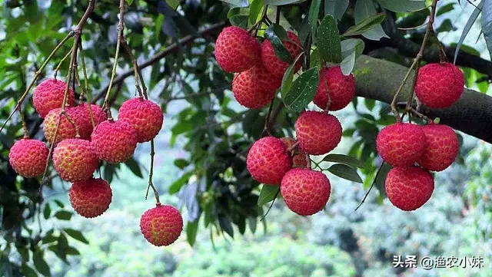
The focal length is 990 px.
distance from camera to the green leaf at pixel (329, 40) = 66 cm
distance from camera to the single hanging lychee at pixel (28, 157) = 71 cm
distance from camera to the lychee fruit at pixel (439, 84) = 70 cm
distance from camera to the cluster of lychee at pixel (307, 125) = 68 cm
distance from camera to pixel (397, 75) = 95 cm
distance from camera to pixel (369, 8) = 77 cm
